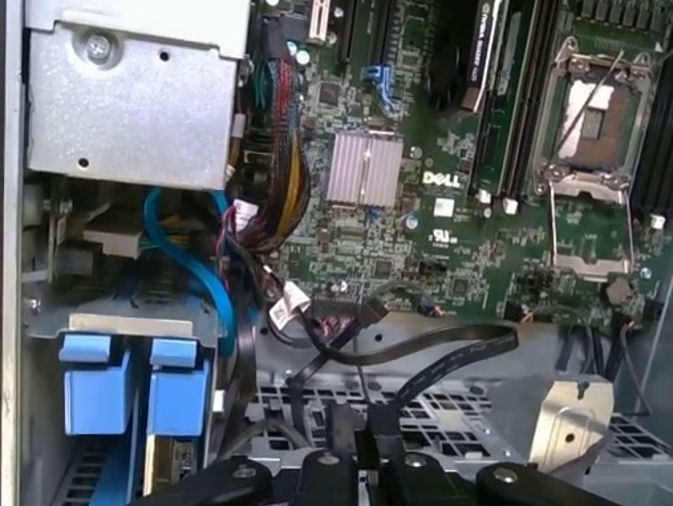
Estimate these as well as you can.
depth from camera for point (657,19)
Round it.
14 inches
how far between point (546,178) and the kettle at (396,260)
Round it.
Can't see any kettle
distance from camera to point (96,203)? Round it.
8 inches
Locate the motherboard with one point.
(418,201)
